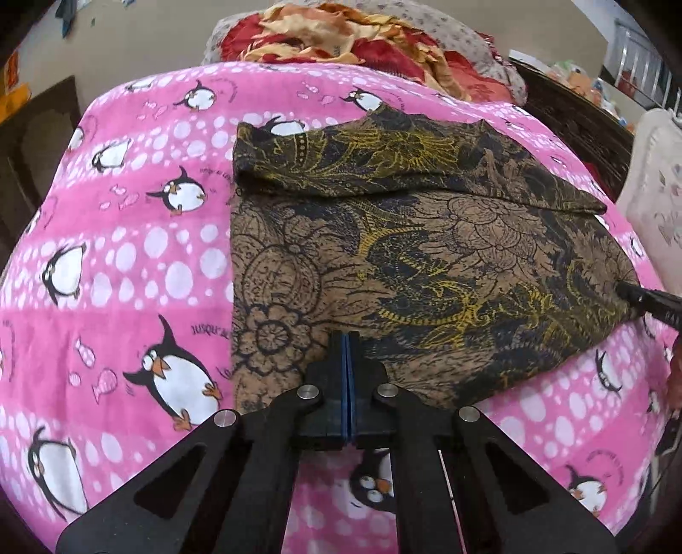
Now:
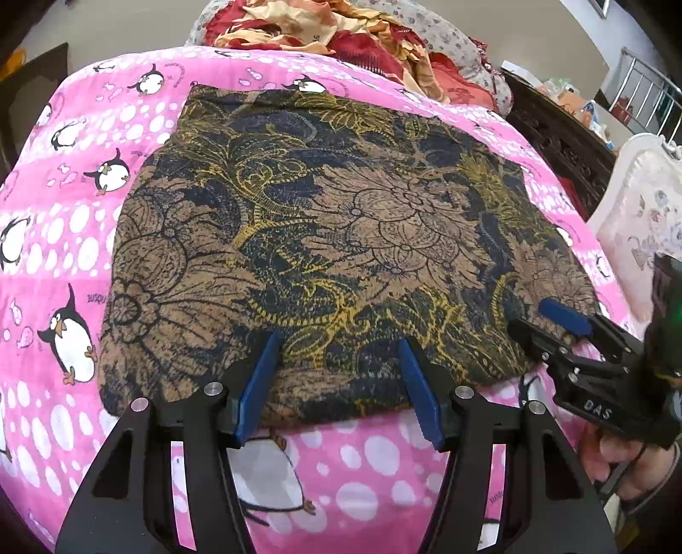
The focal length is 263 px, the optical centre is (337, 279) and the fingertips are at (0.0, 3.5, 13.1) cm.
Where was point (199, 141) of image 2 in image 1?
[287, 156]
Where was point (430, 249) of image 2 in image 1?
[517, 247]
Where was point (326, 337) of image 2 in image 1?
[459, 332]
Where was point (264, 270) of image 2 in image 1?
[393, 278]
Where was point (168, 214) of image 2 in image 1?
[286, 229]
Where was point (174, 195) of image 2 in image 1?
[284, 211]
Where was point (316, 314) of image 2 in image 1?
[448, 313]
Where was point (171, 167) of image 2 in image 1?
[270, 183]
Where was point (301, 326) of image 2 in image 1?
[436, 325]
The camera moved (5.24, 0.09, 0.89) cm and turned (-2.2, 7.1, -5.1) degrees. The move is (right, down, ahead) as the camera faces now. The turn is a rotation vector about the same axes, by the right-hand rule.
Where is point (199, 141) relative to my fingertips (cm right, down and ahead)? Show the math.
Match in image 1: (287, 156)
Lens distortion: too large to triangulate
Depth ≈ 16.0 cm
Right of the camera ≈ -10.5 cm
Down from the camera ≈ -10.5 cm
Offset = (right, down, depth) − fingertips = (-10.5, -10.5, 16.0) − (0.0, 3.5, 13.1) = (-10.5, -14.0, 2.9) cm
Would closing now pinch that exact spot? no
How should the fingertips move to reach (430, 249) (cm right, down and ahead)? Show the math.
Match in image 1: (517, 247)
Lens distortion: too large to triangulate
Depth ≈ 17.0 cm
Right of the camera ≈ 6.3 cm
Down from the camera ≈ -2.0 cm
Offset = (right, down, depth) − fingertips = (6.3, -2.0, 17.0) − (0.0, 3.5, 13.1) = (6.3, -5.5, 3.9) cm
Would closing now pinch that exact spot? no
